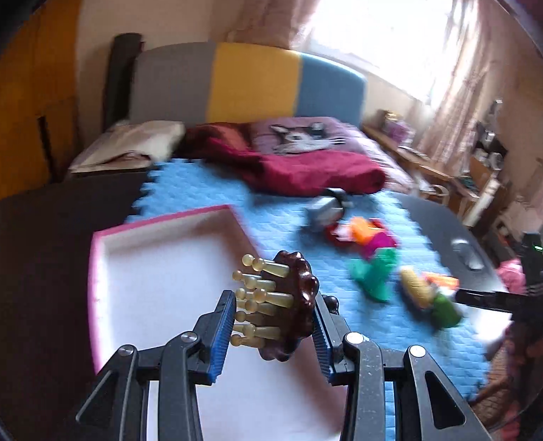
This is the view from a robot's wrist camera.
Which of these is closer to the viewer: the spot at 203,109 or the spot at 410,238? The spot at 410,238.
Which of these is closer to the viewer: the spot at 163,352 or the spot at 411,125? The spot at 163,352.
Which of these is closer to the viewer: the spot at 300,192 or the spot at 393,125? The spot at 300,192.
What's the z-distance of the spot at 288,273 from the camera? 11 centimetres.
How far would I have to move to get from the spot at 393,125 to the spot at 288,273 in a straight line? 154 centimetres.
